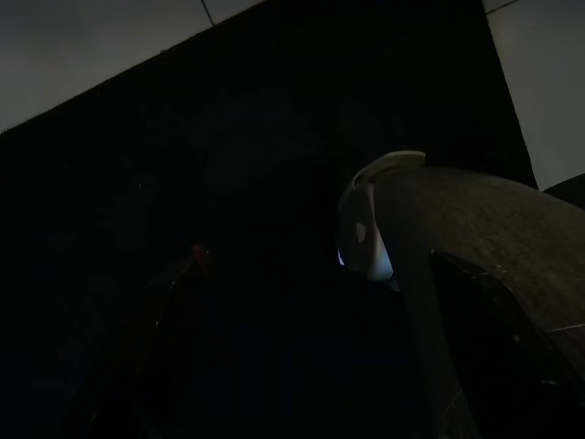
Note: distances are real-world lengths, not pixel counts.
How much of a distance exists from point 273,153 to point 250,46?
0.539ft

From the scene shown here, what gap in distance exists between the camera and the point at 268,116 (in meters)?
0.562

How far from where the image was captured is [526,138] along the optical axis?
576 mm

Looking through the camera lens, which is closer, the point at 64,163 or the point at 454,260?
the point at 454,260

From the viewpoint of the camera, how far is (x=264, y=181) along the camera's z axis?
1.873 feet

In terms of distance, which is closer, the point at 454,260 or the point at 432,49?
the point at 454,260

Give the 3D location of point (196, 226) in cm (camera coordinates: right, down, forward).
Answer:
(-15.4, 1.0, 57.9)

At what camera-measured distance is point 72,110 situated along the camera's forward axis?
0.554m

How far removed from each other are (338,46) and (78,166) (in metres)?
0.446

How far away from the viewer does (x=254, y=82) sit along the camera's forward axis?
557 mm

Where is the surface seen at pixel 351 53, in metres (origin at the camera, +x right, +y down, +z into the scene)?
(0.088, -0.252, 0.551)

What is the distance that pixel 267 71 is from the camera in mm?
555

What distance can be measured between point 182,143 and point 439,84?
0.408 metres

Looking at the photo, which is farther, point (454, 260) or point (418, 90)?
point (418, 90)

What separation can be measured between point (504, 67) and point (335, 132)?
279mm

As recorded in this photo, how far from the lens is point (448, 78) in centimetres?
55.9

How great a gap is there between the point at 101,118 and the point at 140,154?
0.263ft

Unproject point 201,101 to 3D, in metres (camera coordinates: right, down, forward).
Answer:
(-0.141, -0.183, 0.560)

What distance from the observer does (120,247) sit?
1.882ft

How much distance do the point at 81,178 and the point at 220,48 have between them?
0.297 meters

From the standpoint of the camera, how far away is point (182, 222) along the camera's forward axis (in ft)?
1.889
